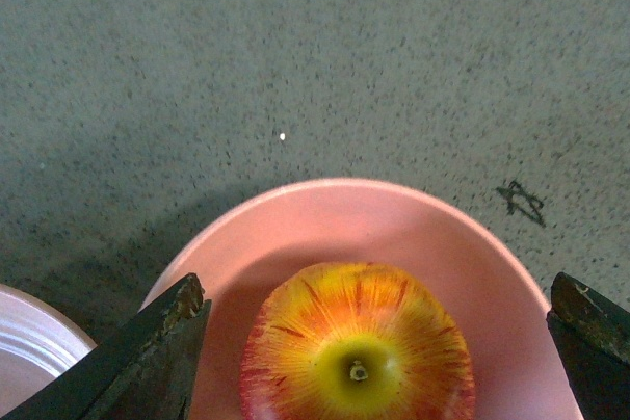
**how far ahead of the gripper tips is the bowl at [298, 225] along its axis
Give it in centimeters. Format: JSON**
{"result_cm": 4.9}

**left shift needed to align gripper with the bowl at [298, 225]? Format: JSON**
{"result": true}

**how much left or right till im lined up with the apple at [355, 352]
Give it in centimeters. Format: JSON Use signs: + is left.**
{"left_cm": 0.3}

